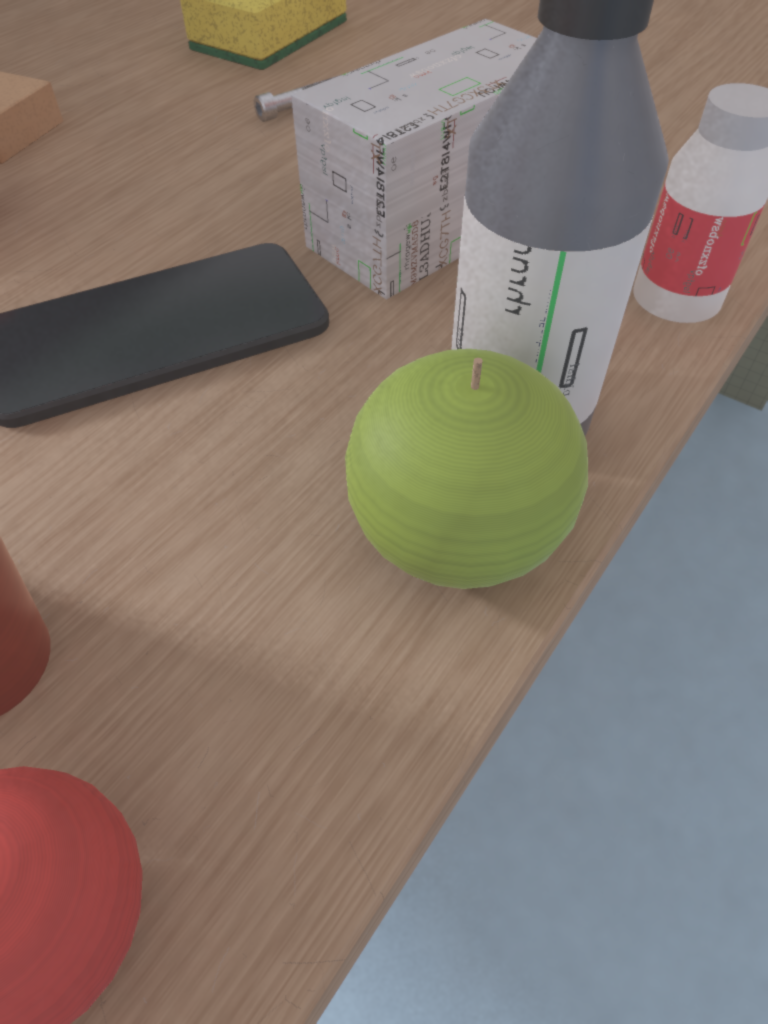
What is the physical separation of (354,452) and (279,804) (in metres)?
0.109

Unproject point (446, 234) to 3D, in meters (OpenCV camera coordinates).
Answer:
(0.031, -0.137, 0.372)

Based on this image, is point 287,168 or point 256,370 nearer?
point 256,370

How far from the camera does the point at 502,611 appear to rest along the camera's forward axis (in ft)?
0.859

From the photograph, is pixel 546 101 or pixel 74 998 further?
pixel 546 101

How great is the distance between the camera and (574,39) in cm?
20.0

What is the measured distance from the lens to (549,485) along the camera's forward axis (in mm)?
220

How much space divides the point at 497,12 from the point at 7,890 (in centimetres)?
67.1

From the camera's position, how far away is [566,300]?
24.2 cm

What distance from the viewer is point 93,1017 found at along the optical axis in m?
0.190

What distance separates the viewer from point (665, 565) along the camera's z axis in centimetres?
114.3

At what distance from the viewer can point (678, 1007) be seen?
2.616ft

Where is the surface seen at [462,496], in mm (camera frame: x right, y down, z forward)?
(22, -4, 215)

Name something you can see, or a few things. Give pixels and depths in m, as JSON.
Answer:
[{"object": "box", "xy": [398, 153], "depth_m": 0.317}]

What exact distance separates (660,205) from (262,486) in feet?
0.712

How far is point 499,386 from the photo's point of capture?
0.736ft

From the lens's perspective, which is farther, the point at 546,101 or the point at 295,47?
the point at 295,47
